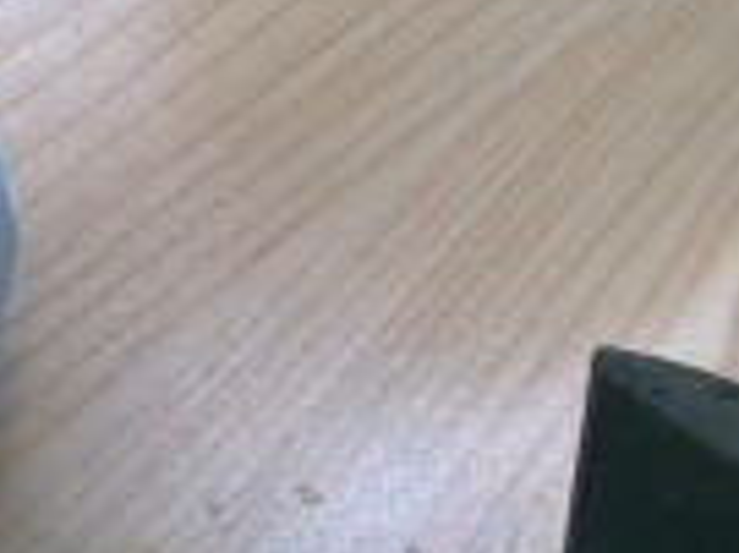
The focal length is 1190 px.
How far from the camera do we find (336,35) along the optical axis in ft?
0.610

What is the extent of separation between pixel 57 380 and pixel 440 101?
0.070 metres

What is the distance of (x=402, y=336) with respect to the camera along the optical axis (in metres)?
0.156

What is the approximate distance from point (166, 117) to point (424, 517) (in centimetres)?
7.0

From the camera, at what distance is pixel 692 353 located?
15.9 cm

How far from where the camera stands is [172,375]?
14.9 centimetres

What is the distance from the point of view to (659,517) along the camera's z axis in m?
0.094

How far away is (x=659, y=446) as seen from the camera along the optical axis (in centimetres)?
9.4

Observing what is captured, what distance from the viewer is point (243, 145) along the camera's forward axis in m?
0.172

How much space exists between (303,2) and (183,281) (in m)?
0.055

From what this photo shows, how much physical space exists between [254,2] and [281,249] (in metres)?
0.047

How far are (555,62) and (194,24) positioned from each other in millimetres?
53

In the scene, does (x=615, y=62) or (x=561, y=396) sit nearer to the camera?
(x=561, y=396)

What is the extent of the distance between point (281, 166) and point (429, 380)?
38mm

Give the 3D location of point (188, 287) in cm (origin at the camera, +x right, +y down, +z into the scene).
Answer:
(-2.4, 0.1, 15.6)

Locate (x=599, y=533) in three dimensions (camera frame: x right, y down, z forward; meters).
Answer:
(0.018, 0.021, 0.101)

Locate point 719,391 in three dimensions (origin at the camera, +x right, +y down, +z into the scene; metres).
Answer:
(0.025, 0.009, 0.098)

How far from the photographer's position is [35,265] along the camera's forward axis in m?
0.156

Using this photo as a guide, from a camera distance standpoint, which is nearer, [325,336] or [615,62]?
[325,336]

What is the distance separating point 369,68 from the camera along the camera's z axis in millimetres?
182
